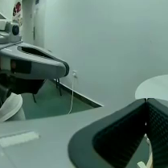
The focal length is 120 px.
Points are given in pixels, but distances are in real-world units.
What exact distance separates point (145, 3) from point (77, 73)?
138.3cm

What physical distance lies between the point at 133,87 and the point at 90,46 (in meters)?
0.729

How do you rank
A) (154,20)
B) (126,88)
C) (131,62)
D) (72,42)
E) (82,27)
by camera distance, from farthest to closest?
(72,42) → (82,27) → (126,88) → (131,62) → (154,20)

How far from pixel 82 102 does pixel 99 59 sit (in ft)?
2.800

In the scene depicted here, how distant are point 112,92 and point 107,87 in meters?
0.079

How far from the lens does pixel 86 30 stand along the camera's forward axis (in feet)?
4.890

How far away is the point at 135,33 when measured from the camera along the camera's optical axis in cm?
94.2

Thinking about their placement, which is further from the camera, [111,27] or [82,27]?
[82,27]

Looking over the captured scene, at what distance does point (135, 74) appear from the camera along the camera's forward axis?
108.5 cm

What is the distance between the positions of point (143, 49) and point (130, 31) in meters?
0.209

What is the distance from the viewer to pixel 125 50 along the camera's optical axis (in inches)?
42.79

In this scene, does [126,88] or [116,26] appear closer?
[116,26]

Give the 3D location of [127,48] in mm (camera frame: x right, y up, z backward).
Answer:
(382, 317, -1064)

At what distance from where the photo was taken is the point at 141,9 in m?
0.812

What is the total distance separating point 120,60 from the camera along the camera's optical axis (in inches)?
46.31

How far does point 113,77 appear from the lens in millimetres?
1344

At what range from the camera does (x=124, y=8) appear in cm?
95.4

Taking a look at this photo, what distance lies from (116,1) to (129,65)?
2.164 feet

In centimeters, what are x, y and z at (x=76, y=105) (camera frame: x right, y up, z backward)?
(-11.0, -31.6, -200.8)

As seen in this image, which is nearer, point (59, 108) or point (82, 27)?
point (82, 27)

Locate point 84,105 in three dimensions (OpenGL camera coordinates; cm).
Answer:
(-0.5, -31.6, -198.5)

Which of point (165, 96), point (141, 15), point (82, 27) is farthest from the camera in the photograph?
point (82, 27)

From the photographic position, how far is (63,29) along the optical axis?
199.0 cm
